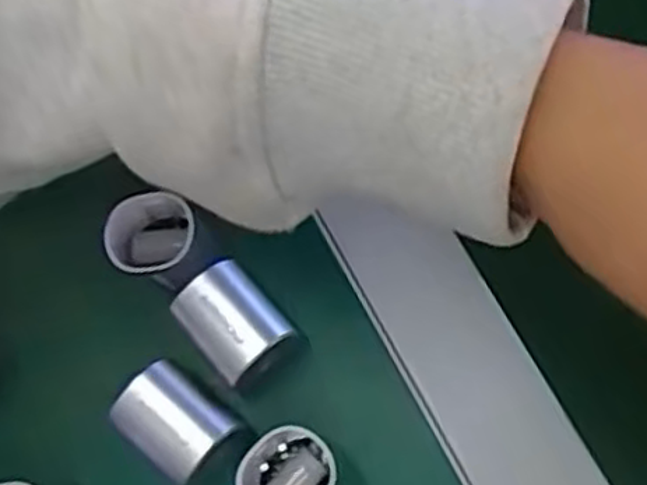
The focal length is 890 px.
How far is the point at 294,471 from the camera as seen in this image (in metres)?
0.30

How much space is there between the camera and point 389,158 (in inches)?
7.87

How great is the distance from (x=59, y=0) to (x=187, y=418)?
150mm

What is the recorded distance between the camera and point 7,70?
0.23m

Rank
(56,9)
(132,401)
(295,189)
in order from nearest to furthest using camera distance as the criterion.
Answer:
(56,9) < (295,189) < (132,401)

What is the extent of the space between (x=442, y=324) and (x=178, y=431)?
0.10m

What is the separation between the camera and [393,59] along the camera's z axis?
0.19 m

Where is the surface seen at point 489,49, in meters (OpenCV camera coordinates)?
(0.034, -0.040, 0.180)

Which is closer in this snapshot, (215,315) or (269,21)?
(269,21)

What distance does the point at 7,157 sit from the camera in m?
0.25

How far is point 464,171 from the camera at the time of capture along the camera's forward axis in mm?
190

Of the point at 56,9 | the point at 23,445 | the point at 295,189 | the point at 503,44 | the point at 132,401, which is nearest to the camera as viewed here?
the point at 503,44

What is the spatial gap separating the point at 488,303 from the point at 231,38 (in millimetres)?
179

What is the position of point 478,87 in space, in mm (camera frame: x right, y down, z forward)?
(32, -32, 180)

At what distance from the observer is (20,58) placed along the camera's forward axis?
0.739 ft

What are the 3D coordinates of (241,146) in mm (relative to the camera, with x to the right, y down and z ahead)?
(-19, -22, 207)

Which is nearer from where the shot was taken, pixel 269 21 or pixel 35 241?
pixel 269 21

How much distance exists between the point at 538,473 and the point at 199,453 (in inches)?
4.74

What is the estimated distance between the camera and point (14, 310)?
0.35 metres

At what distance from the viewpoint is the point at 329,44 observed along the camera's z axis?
0.628 feet

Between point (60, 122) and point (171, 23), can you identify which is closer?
point (171, 23)

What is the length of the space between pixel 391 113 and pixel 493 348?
16.6 centimetres

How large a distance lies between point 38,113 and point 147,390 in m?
0.11
